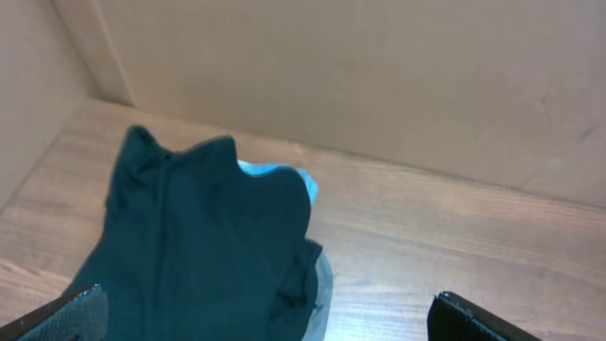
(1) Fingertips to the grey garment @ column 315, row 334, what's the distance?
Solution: 15.3 in
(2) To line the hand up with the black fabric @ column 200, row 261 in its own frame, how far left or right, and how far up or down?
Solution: left: 2.8 in, down: 6.1 in
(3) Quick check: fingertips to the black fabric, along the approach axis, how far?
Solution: 8.2 in
